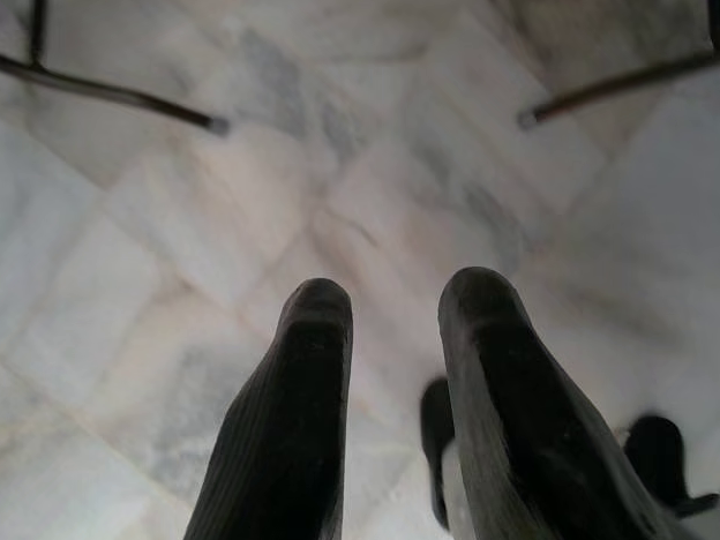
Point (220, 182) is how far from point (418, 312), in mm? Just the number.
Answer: 331
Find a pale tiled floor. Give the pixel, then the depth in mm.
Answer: (338, 165), 656 mm
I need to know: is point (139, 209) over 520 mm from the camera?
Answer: Yes
